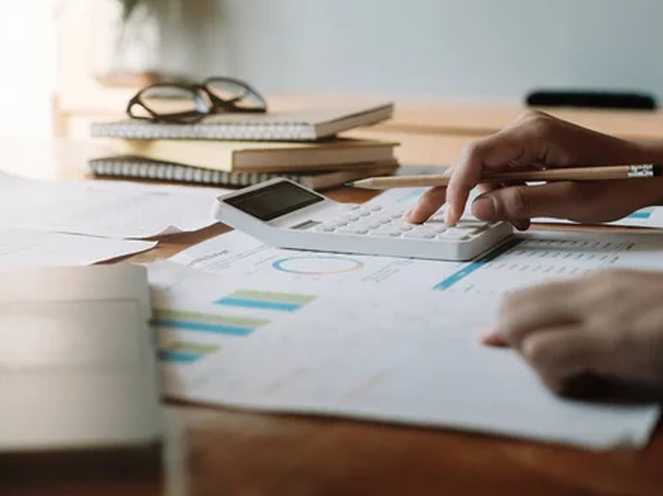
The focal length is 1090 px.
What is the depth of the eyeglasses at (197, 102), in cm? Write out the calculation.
Edges: (125, 108), (260, 93)
Physical size: about 17.2 cm
Size in pixels = sqrt((260 - 125)^2 + (108 - 93)^2) = 136 px
Depth = focal length * physical size / size in pixels = 1090 * 17.2 / 136 = 137.9 cm
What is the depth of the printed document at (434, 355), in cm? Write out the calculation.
Edges: (157, 351), (659, 406)
Physical size: about 25.8 cm
Size in pixels = sqrt((659 - 157)^2 + (406 - 351)^2) = 505 px
Depth = focal length * physical size / size in pixels = 1090 * 25.8 / 505 = 55.7 cm
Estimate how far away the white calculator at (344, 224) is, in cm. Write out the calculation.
Edges: (216, 200), (486, 252)
Physical size: about 22.3 cm
Size in pixels = sqrt((486 - 216)^2 + (252 - 200)^2) = 275 px
Depth = focal length * physical size / size in pixels = 1090 * 22.3 / 275 = 88.4 cm
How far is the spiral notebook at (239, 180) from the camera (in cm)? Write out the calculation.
Edges: (88, 162), (390, 174)
Physical size: about 36.3 cm
Size in pixels = sqrt((390 - 88)^2 + (174 - 162)^2) = 302 px
Depth = focal length * physical size / size in pixels = 1090 * 36.3 / 302 = 131.0 cm
